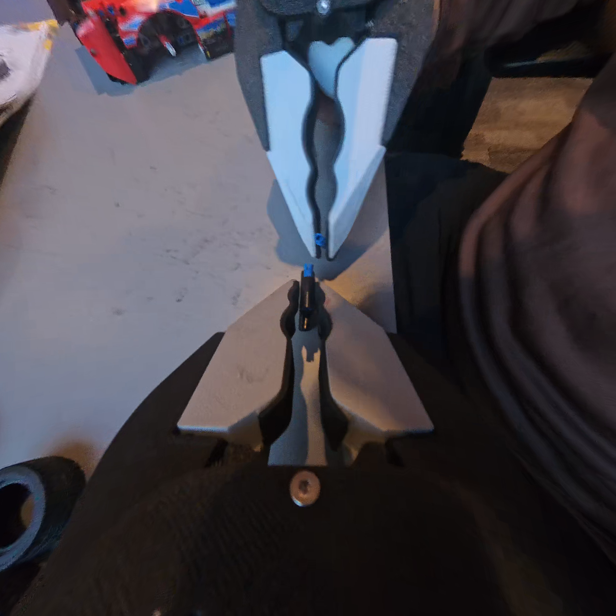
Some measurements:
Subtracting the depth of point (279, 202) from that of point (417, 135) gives 23.6 in.
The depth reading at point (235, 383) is 3.0 in.
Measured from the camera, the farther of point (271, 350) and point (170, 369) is point (170, 369).
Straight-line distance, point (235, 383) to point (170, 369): 4.3 in.
